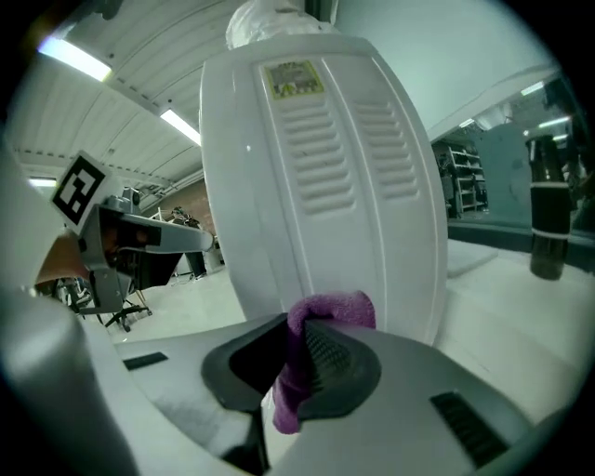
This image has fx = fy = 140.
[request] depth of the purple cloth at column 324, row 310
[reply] 3.7 inches
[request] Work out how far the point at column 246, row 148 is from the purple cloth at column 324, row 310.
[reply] 6.4 inches
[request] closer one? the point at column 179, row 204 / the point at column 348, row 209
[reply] the point at column 348, row 209
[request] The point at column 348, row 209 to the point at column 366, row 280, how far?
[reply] 3.1 inches
